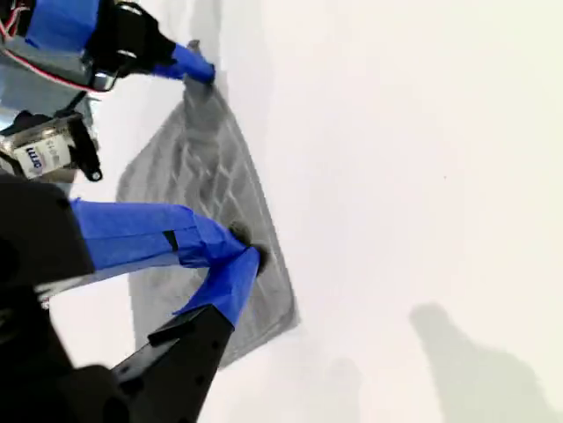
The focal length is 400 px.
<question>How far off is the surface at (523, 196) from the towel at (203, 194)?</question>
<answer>27.9 centimeters.</answer>
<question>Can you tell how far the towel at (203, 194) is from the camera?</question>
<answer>38.4 centimeters.</answer>
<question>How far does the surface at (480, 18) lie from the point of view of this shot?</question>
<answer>19.1 centimeters.</answer>
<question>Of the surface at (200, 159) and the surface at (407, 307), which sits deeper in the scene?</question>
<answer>The surface at (200, 159).</answer>
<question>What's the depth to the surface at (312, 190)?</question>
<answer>27.3 centimeters.</answer>
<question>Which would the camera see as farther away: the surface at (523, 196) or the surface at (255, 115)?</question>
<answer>The surface at (255, 115).</answer>
